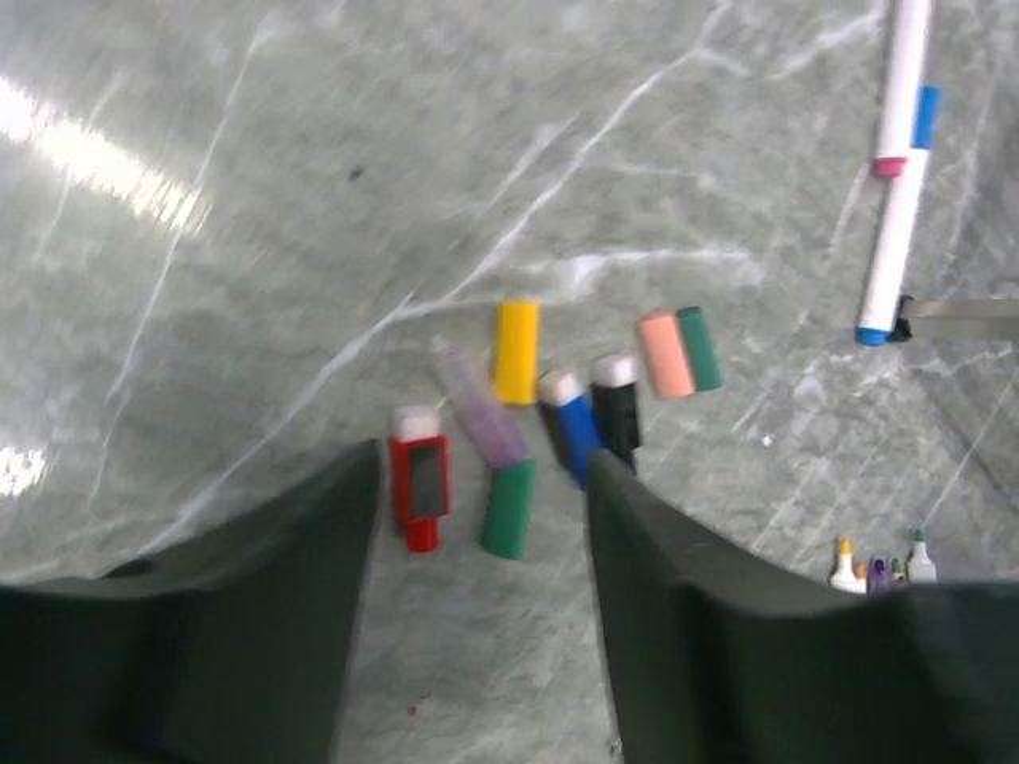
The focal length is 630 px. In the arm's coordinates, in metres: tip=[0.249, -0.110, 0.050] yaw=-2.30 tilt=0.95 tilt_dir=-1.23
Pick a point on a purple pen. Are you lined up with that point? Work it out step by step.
Purple pen: at (497, 436)
Where the gripper would land if lowered vertically: (431, 442)
Offset right in the picture ≈ 0.024 m
Offset up in the picture ≈ -0.001 m
Picture right, in the arm's axes = (cos(yaw), sin(yaw)) = (cos(-2.30), sin(-2.30)) = (-0.666, -0.746)
Picture up, in the arm's axes = (-sin(yaw), cos(yaw)) = (0.746, -0.666)
Move = offset right * picture right + offset up * picture up = 0.024 * (-0.666, -0.746) + (-0.001) * (0.746, -0.666) = (-0.017, -0.017) m
Target = tip + move = (0.249, -0.110) + (-0.017, -0.017) = (0.232, -0.127) m
Length of the move = sqrt((-0.017)^2 + (-0.017)^2) = 0.024 m
Lined up (within 0.02 m)? 0.024 >= 0.02, so no
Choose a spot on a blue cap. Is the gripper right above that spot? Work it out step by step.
Blue cap: at (929, 104)
Where the gripper would land if lowered vertically: (431, 442)
Offset right in the picture ≈ 0.245 m
Offset up in the picture ≈ 0.137 m
Picture right, in the arm's axes = (cos(yaw), sin(yaw)) = (cos(-2.30), sin(-2.30)) = (-0.666, -0.746)
Picture up, in the arm's axes = (-sin(yaw), cos(yaw)) = (0.746, -0.666)
Move = offset right * picture right + offset up * picture up = 0.245 * (-0.666, -0.746) + 0.137 * (0.746, -0.666) = (-0.061, -0.274) m
Target = tip + move = (0.249, -0.110) + (-0.061, -0.274) = (0.188, -0.384) m
Length of the move = sqrt((-0.061)^2 + (-0.274)^2) = 0.281 m
Lined up (within 0.02 m)? 0.281 >= 0.02, so no
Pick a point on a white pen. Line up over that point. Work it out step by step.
White pen: at (879, 309)
Where the gripper would land if lowered vertically: (431, 442)
Offset right in the picture ≈ 0.223 m
Offset up in the picture ≈ 0.042 m
Picture right, in the arm's axes = (cos(yaw), sin(yaw)) = (cos(-2.30), sin(-2.30)) = (-0.666, -0.746)
Picture up, in the arm's axes = (-sin(yaw), cos(yaw)) = (0.746, -0.666)
Move = offset right * picture right + offset up * picture up = 0.223 * (-0.666, -0.746) + 0.042 * (0.746, -0.666) = (-0.117, -0.194) m
Target = tip + move = (0.249, -0.110) + (-0.117, -0.194) = (0.132, -0.304) m
Length of the move = sqrt((-0.117)^2 + (-0.194)^2) = 0.227 m
Lined up to begin with (within 0.02 m)? 0.227 >= 0.02, so no
